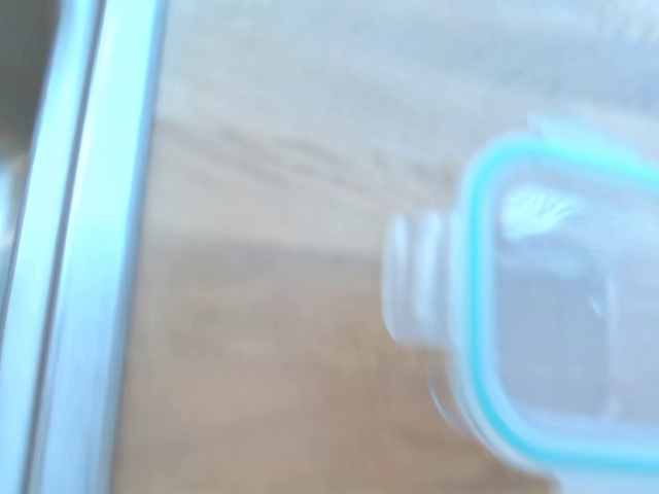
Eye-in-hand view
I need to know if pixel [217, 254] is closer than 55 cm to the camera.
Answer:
yep
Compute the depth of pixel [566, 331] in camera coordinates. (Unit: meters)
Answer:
around 0.315 m
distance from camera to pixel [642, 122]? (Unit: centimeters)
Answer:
around 36.6 cm
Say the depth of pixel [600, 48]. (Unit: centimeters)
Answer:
around 36.9 cm
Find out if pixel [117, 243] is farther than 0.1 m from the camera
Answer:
yep
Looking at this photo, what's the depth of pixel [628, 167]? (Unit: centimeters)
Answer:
around 35.4 cm
